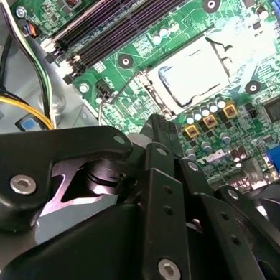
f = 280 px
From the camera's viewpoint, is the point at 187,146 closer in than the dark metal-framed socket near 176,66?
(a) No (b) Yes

a

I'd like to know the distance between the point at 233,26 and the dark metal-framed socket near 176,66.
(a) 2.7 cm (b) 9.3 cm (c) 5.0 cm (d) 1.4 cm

c

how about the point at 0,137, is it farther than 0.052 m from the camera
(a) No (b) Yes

b

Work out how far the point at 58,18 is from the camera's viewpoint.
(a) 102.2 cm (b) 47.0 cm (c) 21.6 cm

c

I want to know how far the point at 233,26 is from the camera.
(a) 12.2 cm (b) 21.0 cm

b

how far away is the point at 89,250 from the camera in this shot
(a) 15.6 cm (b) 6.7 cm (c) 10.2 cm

b

